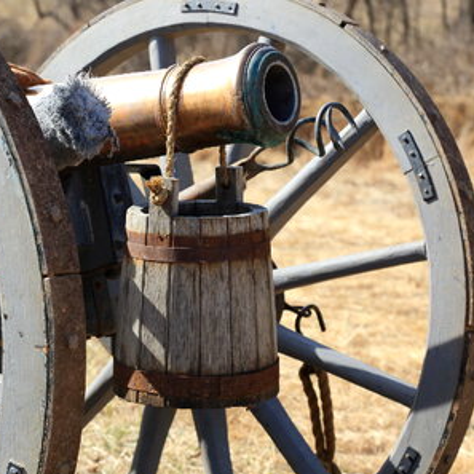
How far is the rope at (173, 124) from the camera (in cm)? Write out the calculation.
Edge pixels: (195, 56), (163, 176)
Real size ≈ 24.1 cm
Apparent size = √((195 − 163)² + (176 − 56)²) = 124 px
Focal length ≈ 2400 px
Distance = focal length × real size ÷ apparent size = 2400 × 24.1 ÷ 124 = 466.5 cm
